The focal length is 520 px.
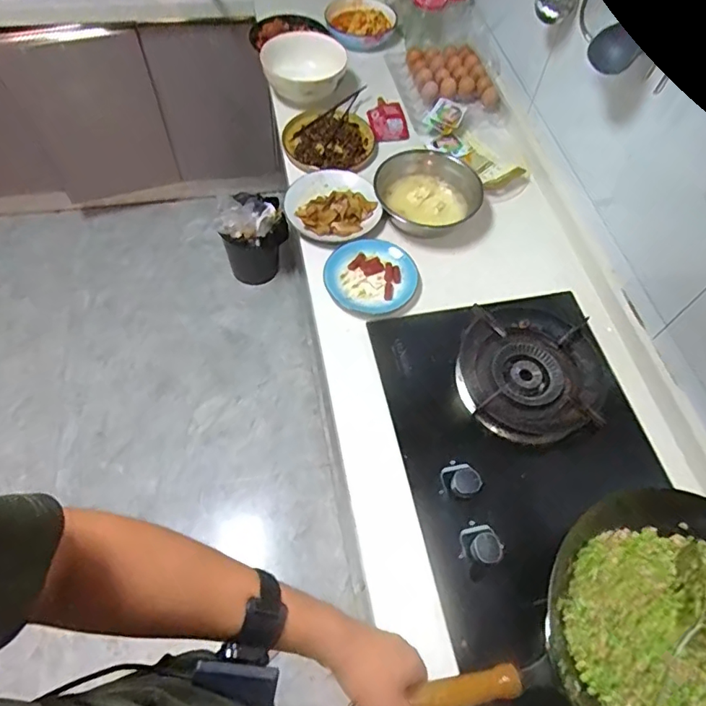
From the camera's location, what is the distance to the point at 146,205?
223.7cm

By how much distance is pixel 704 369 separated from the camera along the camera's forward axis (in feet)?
2.683

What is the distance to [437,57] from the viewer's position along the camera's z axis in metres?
1.342

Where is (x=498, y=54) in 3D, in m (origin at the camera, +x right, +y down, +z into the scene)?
(0.368, -0.756, 1.313)

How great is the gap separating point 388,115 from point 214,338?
40.23 inches

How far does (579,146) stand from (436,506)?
765 millimetres

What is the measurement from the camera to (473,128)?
1.296 metres

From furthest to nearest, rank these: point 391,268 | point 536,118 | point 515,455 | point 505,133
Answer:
point 505,133
point 536,118
point 391,268
point 515,455

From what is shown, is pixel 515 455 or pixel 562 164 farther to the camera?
pixel 562 164

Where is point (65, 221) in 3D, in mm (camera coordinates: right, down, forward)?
(-1212, -555, 2185)

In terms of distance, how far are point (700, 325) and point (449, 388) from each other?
1.317ft

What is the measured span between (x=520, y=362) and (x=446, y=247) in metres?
0.321

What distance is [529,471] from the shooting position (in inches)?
31.84

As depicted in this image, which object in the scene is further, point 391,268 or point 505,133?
point 505,133

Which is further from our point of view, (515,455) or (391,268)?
(391,268)

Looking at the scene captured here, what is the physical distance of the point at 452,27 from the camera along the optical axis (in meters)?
1.381

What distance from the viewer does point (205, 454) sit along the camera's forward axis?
170.3 centimetres

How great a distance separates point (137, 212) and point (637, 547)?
2171 mm

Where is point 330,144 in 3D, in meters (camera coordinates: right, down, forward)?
(-0.050, -0.476, 1.182)

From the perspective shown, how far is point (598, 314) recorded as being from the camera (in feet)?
3.369

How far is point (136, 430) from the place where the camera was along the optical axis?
1.726 metres

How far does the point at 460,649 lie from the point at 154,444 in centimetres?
130.4

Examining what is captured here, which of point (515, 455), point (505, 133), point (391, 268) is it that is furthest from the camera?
point (505, 133)
